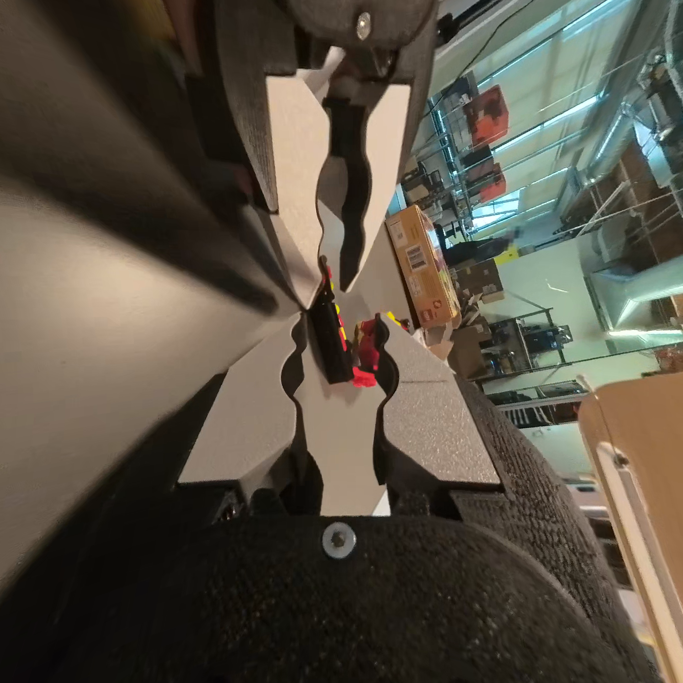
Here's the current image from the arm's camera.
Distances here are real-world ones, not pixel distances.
Operator: Please give distance of the point at column 355, row 468 from the point at column 271, row 457. Roughly is fine. Use a full sentence.
Robot: The estimated distance from the point at column 271, row 457 to the point at column 355, row 468 is 5 inches.
Operator: How far is the point at column 258, row 220 from me, looking through this camera? Roughly is fine. Use a full sentence.
Robot: In this image, the depth of the point at column 258, row 220 is roughly 6 inches.
Operator: Depth order question: does the point at column 234, row 618 come after the point at column 355, row 468 going away from the camera? Answer yes or no.
Robot: No.
